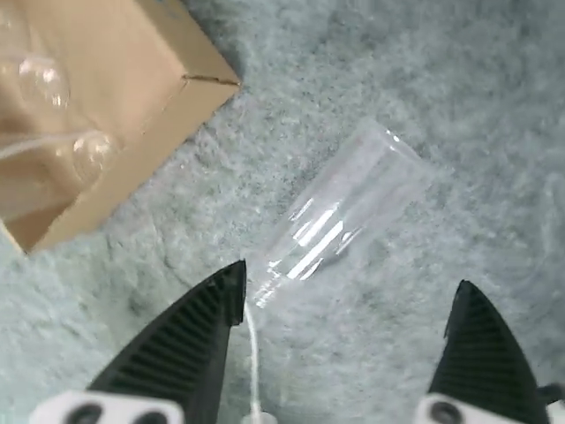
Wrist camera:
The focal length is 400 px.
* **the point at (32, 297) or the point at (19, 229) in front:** The point at (19, 229).
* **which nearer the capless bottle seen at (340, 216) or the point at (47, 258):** The capless bottle seen at (340, 216).
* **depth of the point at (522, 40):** 174 mm.
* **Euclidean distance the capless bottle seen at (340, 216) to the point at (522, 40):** 116 mm.
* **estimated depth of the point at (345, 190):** 216 mm.
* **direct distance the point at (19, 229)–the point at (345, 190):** 193 mm.
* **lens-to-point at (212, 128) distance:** 231 mm.
